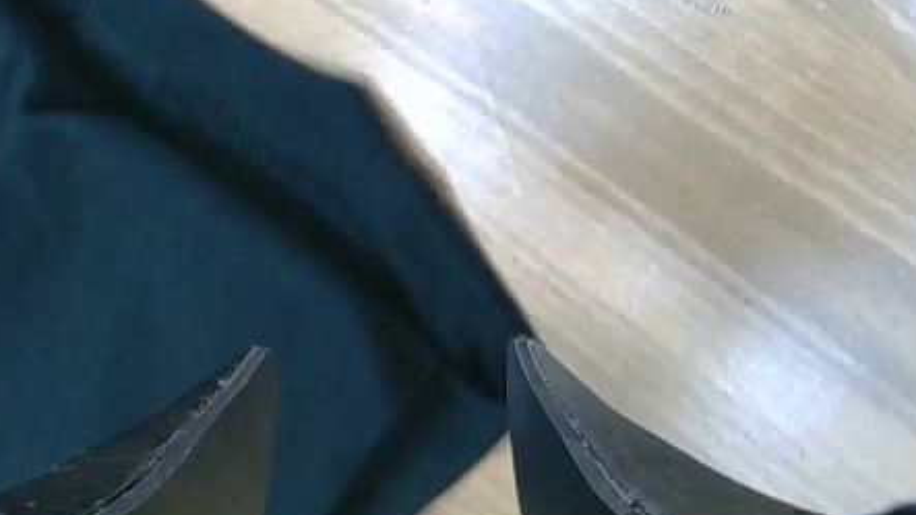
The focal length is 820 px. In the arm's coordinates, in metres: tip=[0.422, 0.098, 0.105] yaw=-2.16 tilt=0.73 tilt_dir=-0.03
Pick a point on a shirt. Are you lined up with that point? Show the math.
Shirt: pixel (63, 228)
Where the gripper would land if lowered vertically: (520, 258)
Gap right in the image ≈ -0.143 m
Gap up in the image ≈ 0.000 m
Image right, in the arm's axes = (cos(yaw), sin(yaw)) = (cos(-2.16), sin(-2.16)) = (-0.556, -0.831)
Image up, in the arm's axes = (-sin(yaw), cos(yaw)) = (0.831, -0.556)
Move = gap right * image right + gap up * image up = -0.143 * (-0.556, -0.831) + 0.000 * (0.831, -0.556) = (0.080, 0.119) m
New position = tip + move = (0.422, 0.098) + (0.080, 0.119) = (0.502, 0.217) m
Distance to move = sqrt(0.080^2 + 0.119^2) = 0.143 m
Lined up (within 0.02 m)? 0.143 >= 0.02, so no
